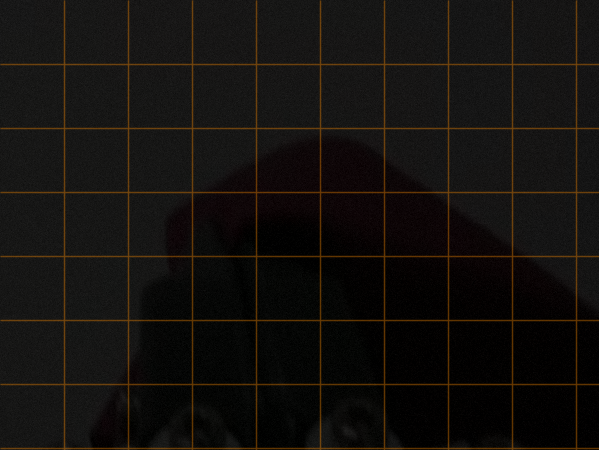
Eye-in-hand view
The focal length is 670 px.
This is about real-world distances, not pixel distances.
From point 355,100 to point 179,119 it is 18.2 centimetres.
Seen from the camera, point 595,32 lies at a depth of 83.8 centimetres.
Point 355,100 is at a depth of 70.3 centimetres.
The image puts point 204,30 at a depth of 64.3 centimetres.
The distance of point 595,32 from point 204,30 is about 45.7 centimetres.
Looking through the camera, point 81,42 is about 59.4 centimetres away.
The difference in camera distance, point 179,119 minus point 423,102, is -10.8 centimetres.
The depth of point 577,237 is 80.2 centimetres.
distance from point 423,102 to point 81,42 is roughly 35.1 centimetres
